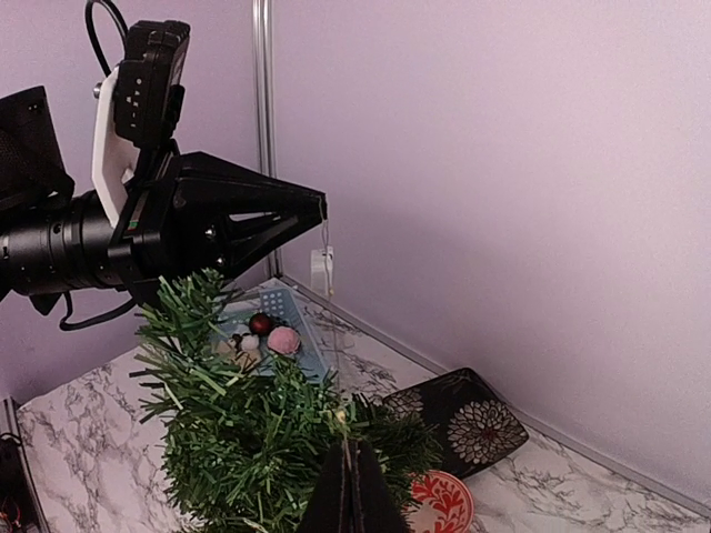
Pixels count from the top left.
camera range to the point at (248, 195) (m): 0.182
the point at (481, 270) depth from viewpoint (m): 0.588
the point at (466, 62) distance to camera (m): 0.474
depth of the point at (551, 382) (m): 0.556
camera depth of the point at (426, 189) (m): 0.608
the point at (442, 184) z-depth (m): 0.583
